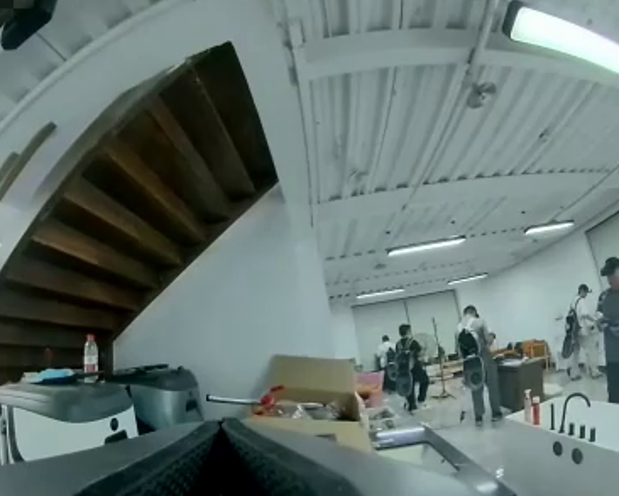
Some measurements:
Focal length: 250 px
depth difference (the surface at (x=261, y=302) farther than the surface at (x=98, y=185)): 3 feet
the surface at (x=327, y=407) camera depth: 5 feet
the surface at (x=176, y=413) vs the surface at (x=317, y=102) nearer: The surface at (x=176, y=413)
